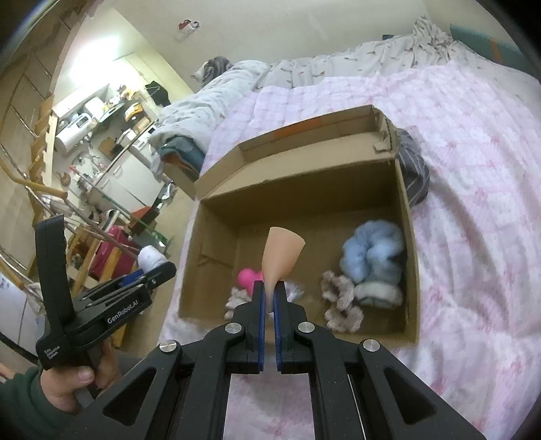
Depth estimate for the surface at column 324, row 186, please.
Answer: roughly 25 centimetres
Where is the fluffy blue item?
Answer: In the open brown box
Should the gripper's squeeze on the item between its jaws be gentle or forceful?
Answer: Gentle
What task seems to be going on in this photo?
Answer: A hand-held gripper seems to be moving a small soft item into or out of an open container on a bed.
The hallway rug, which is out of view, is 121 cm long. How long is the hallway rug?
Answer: The hallway rug is 121 cm long.
Camera distance of the peach-coloured cone near column 282, row 252?
Answer: roughly 13 centimetres
Tell me how far into the scene the surface at column 328, row 72 sits, measured from the camera.
Answer: roughly 68 centimetres
